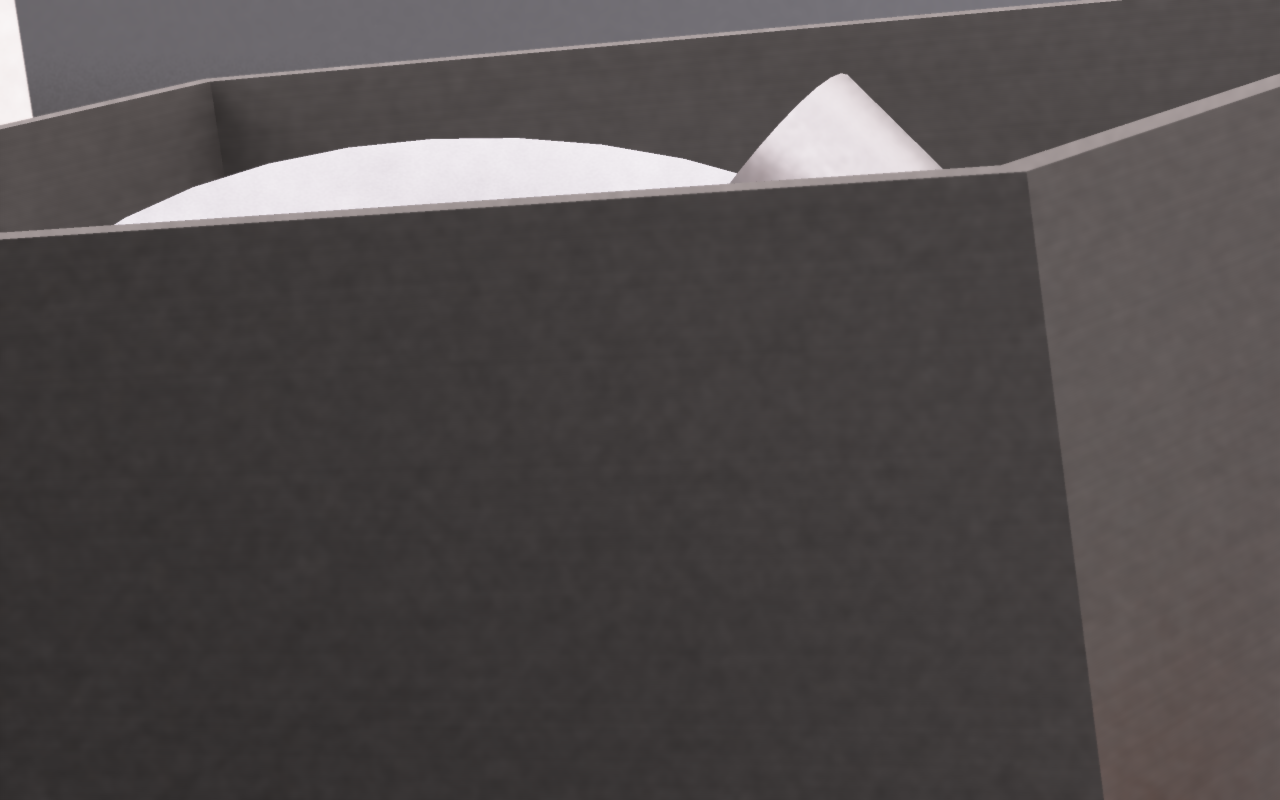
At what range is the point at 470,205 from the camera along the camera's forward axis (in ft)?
2.444

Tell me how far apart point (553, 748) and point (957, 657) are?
0.269 ft

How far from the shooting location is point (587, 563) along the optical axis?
74.2cm

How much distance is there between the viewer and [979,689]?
70.5cm

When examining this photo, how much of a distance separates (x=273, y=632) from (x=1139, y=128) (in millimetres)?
178

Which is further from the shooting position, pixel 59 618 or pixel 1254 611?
pixel 59 618

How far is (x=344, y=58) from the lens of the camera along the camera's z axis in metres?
1.769

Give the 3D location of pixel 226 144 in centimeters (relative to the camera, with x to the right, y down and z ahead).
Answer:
(-10.5, -6.5, 113.8)

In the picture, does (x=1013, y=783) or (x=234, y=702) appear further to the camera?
(x=234, y=702)

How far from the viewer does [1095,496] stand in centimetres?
69.8

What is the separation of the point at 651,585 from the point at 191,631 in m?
0.099

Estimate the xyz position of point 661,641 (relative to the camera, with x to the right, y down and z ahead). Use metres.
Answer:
(0.004, 0.040, 0.737)

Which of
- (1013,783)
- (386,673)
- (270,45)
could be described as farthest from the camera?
(270,45)

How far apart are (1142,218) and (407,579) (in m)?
0.142

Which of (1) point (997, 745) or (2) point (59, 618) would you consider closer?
(1) point (997, 745)

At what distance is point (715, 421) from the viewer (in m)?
0.722

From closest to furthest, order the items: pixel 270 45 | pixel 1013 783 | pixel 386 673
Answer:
pixel 1013 783, pixel 386 673, pixel 270 45

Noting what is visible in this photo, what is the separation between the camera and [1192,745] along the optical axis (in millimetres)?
723

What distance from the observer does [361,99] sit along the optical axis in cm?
111.2

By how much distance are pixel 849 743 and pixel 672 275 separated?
0.264 feet

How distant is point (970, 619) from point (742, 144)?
0.364 meters

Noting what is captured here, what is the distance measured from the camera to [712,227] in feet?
2.347

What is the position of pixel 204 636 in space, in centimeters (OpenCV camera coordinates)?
(-7.7, 4.2, 79.0)
